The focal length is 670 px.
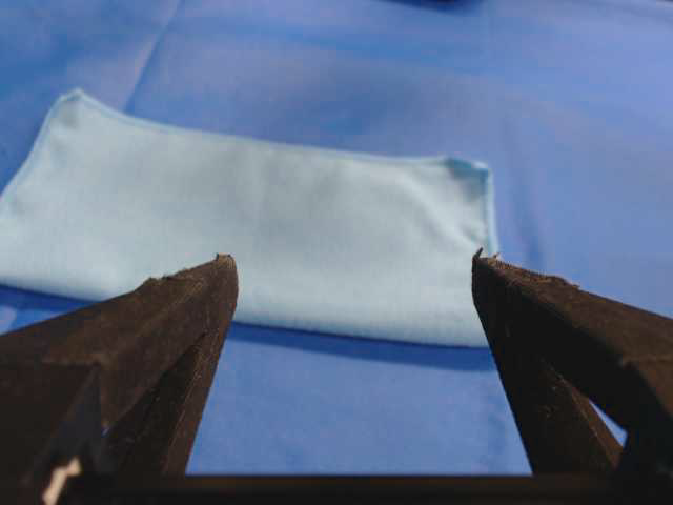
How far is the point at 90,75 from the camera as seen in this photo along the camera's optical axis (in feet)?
1.600

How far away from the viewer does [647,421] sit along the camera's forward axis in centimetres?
8.1

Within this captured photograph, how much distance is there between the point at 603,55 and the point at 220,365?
43.5 centimetres

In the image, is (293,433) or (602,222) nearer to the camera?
(293,433)

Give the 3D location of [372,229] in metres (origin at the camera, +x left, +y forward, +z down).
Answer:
(-0.029, 0.405, -0.011)

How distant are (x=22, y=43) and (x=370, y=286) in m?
0.338

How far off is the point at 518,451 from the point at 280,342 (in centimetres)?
13.1

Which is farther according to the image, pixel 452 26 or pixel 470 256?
pixel 452 26

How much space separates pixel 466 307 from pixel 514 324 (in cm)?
24.4

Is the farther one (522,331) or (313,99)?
(313,99)

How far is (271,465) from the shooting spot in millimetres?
310

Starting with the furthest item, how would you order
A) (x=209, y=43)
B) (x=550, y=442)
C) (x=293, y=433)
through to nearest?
(x=209, y=43)
(x=293, y=433)
(x=550, y=442)

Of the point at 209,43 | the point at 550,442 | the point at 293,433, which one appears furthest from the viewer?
the point at 209,43

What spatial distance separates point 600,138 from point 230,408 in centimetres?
34.3

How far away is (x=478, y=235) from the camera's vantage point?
1.353 ft

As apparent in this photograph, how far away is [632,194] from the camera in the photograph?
45.9cm

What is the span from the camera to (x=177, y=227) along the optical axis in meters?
0.399

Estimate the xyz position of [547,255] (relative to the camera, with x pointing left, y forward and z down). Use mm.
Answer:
(-138, 413, 4)

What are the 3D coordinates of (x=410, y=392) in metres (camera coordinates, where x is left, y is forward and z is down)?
(-0.044, 0.341, 0.074)

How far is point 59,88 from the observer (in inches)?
18.71

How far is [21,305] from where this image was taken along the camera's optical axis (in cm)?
35.5

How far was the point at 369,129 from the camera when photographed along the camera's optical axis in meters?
0.477

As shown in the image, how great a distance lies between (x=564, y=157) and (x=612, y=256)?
3.62 inches
